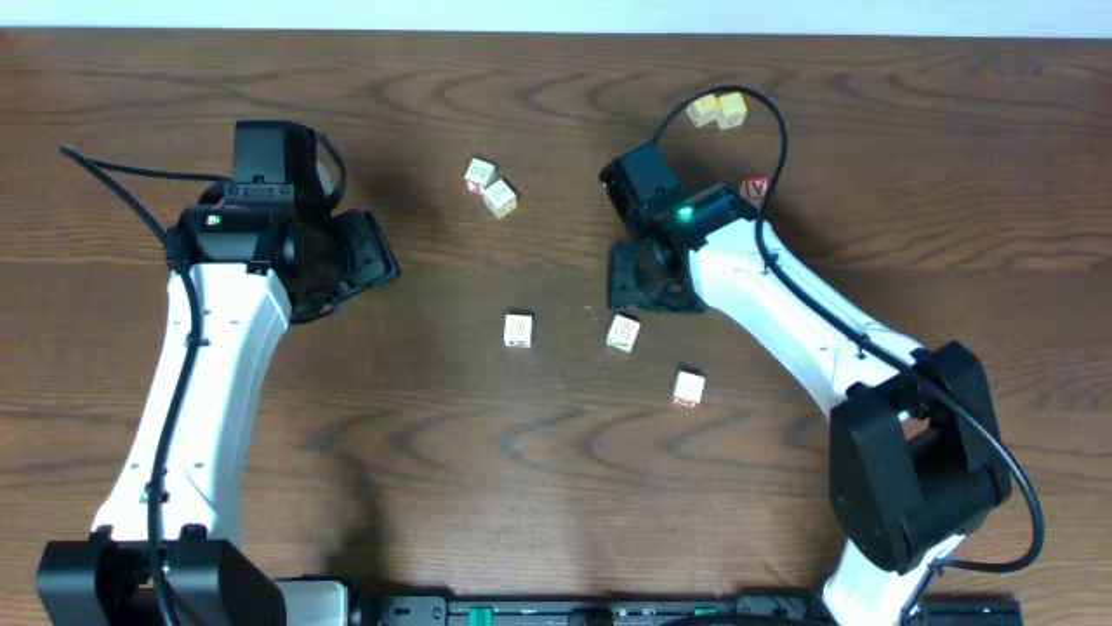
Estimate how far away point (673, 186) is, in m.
0.682
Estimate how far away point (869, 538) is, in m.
0.502
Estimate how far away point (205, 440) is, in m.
0.437
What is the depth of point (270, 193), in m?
0.579
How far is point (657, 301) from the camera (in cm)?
79.2
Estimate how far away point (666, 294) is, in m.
0.753
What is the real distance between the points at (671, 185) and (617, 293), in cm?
14.6
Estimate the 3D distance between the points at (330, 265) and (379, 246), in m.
0.074
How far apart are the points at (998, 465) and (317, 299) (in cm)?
53.8
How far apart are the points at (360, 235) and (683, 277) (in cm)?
28.5
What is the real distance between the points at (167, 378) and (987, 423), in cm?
48.5
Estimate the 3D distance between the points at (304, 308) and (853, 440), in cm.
47.1
